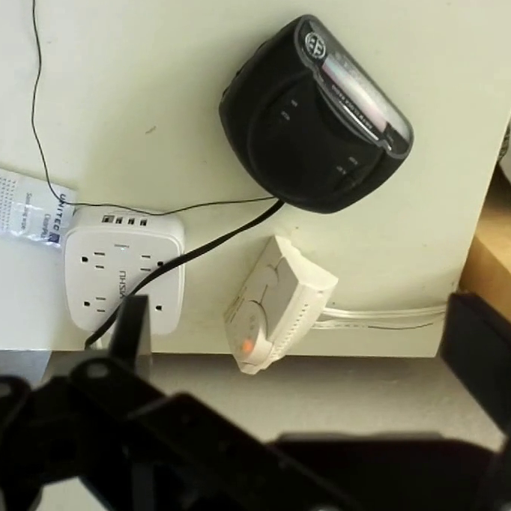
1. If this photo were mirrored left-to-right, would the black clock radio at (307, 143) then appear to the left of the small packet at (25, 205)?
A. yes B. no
A.
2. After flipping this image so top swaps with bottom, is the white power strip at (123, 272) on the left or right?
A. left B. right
A.
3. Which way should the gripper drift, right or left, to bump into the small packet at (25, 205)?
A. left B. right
A.
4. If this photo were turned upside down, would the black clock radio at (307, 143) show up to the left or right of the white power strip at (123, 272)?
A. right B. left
B.
